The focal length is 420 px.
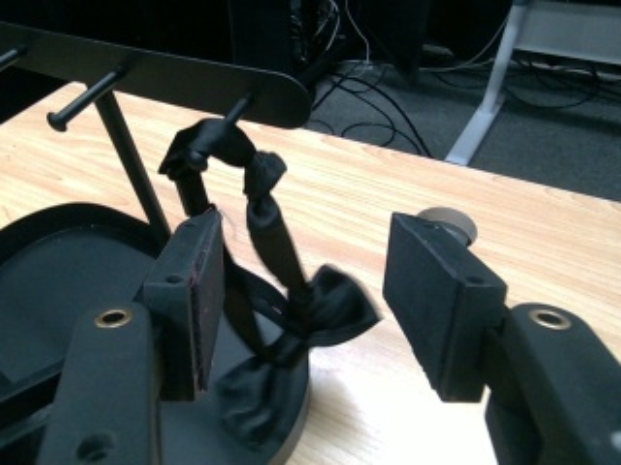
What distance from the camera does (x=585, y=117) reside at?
157.0 centimetres

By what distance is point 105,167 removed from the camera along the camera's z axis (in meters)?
0.435

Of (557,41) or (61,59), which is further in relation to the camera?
(557,41)

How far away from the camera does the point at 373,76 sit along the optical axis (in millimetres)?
1845

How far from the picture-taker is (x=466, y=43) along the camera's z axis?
5.799ft

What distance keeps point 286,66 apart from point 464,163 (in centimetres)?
73.2

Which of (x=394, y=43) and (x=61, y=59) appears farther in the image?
(x=394, y=43)

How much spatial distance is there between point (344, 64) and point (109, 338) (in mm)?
1991

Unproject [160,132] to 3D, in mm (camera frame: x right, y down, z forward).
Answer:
(-176, -117, 476)

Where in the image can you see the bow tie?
(288,336)

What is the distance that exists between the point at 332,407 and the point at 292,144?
0.275 metres

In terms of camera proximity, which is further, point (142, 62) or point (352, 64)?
point (352, 64)

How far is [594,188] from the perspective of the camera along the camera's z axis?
1322 mm

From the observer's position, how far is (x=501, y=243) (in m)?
0.342

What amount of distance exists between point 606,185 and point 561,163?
135 millimetres

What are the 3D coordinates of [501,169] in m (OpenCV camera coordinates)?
(0.600, -0.200, 1.395)

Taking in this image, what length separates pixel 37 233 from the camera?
0.354 metres

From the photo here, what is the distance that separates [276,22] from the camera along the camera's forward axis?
1.466 meters
